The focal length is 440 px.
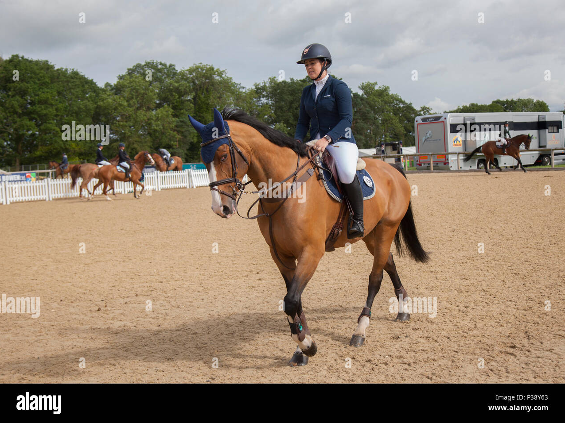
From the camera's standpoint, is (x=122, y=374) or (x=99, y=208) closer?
(x=122, y=374)

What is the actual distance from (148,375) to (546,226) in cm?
978

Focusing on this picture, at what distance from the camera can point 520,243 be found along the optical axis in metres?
9.10

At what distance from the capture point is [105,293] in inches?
298

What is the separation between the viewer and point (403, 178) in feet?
20.6

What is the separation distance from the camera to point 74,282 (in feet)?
27.3

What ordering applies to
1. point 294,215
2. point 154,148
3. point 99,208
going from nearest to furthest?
point 294,215 < point 99,208 < point 154,148

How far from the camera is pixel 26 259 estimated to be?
1049 cm

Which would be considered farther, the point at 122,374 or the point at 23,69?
the point at 23,69

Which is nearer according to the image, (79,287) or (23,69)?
(79,287)

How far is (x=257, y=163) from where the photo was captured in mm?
4273

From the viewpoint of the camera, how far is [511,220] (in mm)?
11472

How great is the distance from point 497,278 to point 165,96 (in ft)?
238

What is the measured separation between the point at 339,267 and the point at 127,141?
58621 millimetres

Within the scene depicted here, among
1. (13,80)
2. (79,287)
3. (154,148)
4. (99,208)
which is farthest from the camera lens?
(154,148)

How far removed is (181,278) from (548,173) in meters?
21.8

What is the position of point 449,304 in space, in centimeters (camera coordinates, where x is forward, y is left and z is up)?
(597, -227, -127)

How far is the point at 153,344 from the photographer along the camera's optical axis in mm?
5167

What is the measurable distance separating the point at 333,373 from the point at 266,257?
5.78 meters

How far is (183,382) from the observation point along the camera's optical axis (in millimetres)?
4046

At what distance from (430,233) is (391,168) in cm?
523

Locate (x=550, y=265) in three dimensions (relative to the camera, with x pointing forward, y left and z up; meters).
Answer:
(7.41, -4.52, -0.91)

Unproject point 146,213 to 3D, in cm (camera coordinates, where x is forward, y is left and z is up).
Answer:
(1828, 567, -8)
